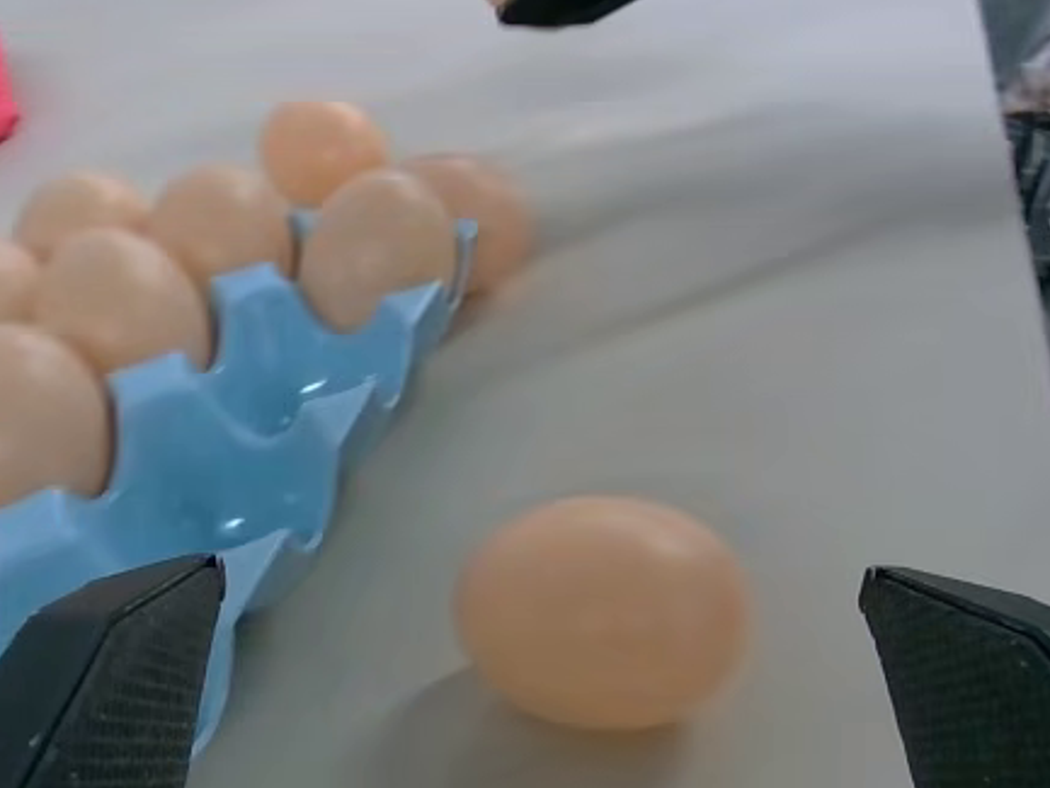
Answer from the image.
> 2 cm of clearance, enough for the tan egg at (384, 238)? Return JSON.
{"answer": false}
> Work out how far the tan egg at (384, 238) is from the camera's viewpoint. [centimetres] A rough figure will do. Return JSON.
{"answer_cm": 24}
